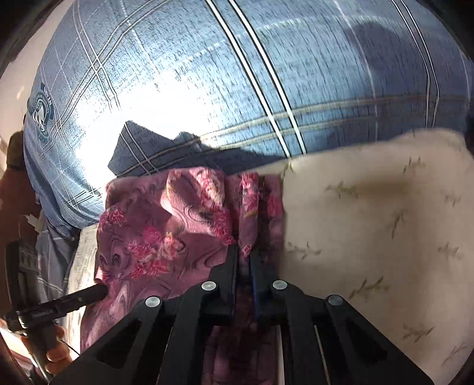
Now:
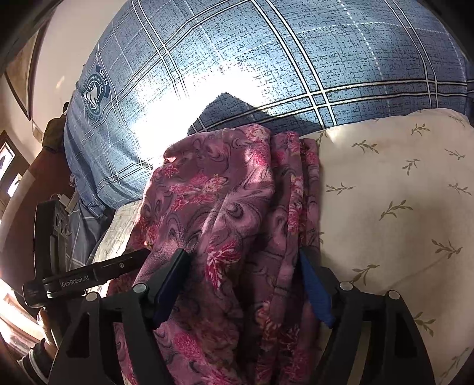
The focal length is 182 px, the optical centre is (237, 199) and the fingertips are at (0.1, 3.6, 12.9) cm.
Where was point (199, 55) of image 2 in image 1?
[133, 68]
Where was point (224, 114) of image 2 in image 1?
[166, 144]
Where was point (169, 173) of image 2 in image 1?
[118, 221]
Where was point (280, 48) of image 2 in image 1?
[231, 52]
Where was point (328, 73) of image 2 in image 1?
[299, 87]
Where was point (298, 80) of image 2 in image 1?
[256, 98]
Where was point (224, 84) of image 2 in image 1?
[161, 106]
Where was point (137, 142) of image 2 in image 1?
[85, 170]
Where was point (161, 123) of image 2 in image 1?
[102, 151]
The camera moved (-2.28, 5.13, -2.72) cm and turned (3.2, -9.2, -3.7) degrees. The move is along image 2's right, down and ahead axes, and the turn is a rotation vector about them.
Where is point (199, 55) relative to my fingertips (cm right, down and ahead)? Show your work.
In image 1: (133, 68)
Lens distortion: too large to triangulate
Estimated depth ≈ 15.2 cm
Right of the camera ≈ -4.3 cm
Down from the camera ≈ -16.1 cm
Offset = (right, down, depth) - fingertips = (-4.3, -16.1, 15.2) - (0.1, 3.6, 12.9) = (-4.4, -19.7, 2.3) cm
Would closing now pinch that exact spot? no
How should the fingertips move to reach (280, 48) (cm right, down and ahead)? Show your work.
In image 1: (231, 52)
Lens distortion: too large to triangulate
Estimated depth ≈ 12.6 cm
Right of the camera ≈ 4.1 cm
Down from the camera ≈ -14.7 cm
Offset = (right, down, depth) - fingertips = (4.1, -14.7, 12.6) - (0.1, 3.6, 12.9) = (4.0, -18.3, -0.3) cm
Would closing now pinch that exact spot? no
